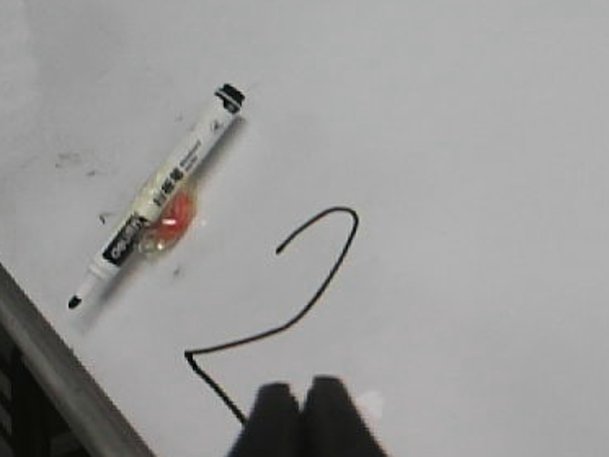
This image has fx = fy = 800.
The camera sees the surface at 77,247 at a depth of 44.5 centimetres.
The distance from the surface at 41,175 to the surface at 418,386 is 28.5 centimetres.
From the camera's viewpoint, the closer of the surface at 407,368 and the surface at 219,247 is the surface at 407,368.
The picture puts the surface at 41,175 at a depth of 48.8 centimetres.
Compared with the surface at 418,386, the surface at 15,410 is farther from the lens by 30.4 centimetres.
